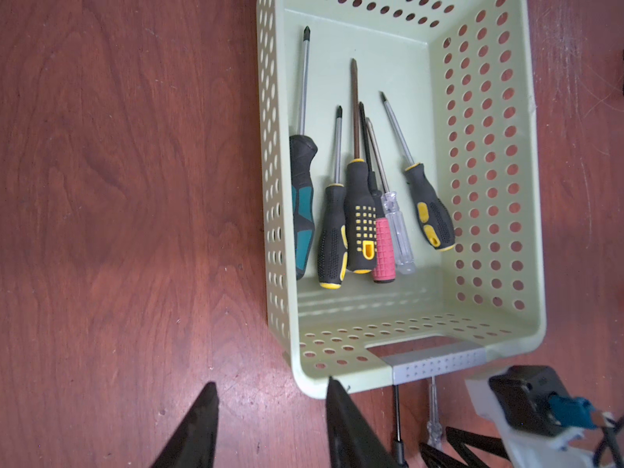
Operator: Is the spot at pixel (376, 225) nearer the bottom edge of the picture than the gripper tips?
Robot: no
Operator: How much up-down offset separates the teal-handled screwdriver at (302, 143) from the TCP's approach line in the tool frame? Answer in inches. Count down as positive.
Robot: -2
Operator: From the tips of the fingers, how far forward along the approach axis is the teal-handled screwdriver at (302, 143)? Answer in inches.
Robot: 6
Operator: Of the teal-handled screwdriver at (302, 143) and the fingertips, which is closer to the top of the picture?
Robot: the teal-handled screwdriver at (302, 143)
